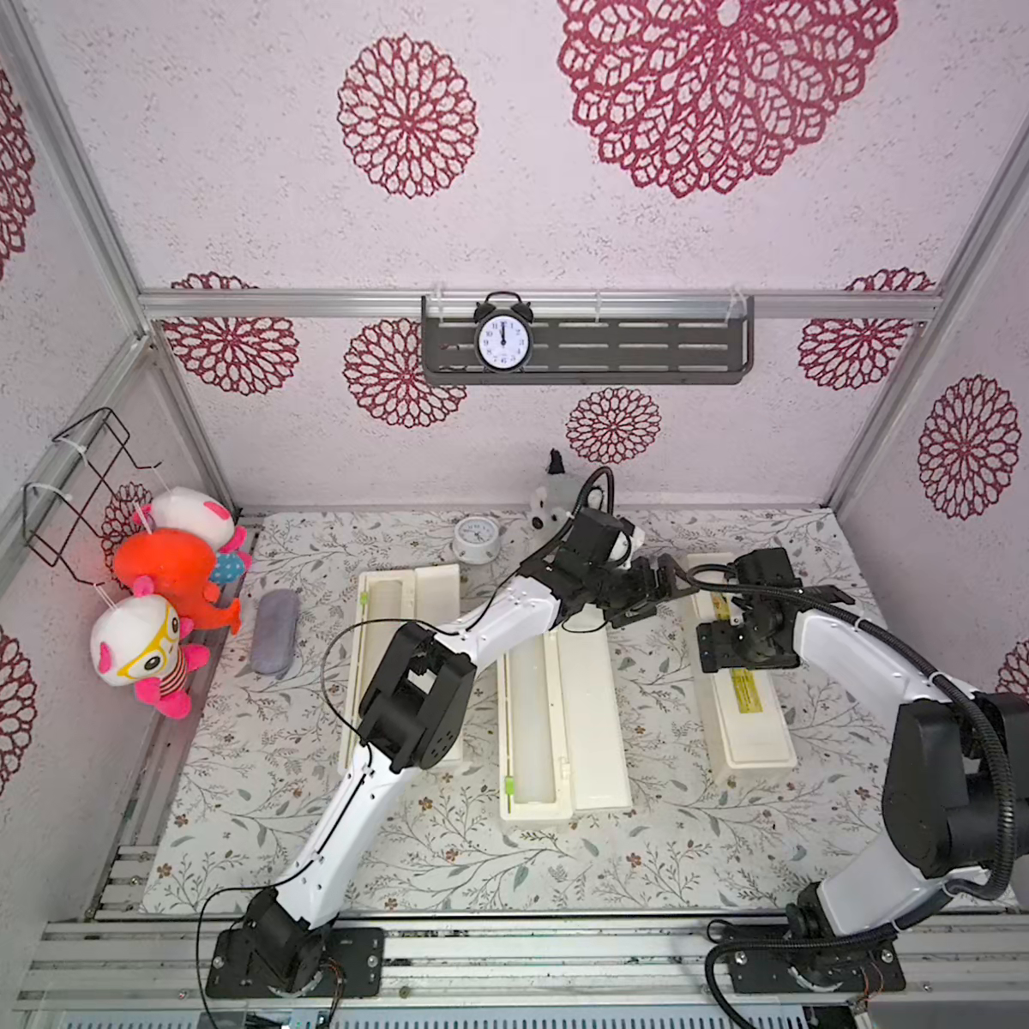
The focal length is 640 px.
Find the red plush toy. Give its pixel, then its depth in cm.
(176, 563), 88.8 cm
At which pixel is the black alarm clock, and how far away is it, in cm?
(504, 333), 91.5 cm
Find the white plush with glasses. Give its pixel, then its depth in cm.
(135, 641), 81.3 cm
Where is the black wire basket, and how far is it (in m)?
(67, 501), 0.765 m
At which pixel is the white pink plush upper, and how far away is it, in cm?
(177, 507), 95.9 cm
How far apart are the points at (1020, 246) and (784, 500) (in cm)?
54.1
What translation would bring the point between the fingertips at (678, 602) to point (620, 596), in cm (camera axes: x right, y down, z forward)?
-10.0, -1.2, -7.1
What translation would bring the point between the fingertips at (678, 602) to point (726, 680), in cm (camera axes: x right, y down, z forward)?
4.8, 10.5, -6.8
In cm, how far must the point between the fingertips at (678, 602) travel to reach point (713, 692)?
14.2
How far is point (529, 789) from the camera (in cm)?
82.4
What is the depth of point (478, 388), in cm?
110.0
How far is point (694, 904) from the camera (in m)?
0.803
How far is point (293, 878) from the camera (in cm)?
65.7
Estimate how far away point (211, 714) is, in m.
0.968
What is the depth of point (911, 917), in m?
0.575
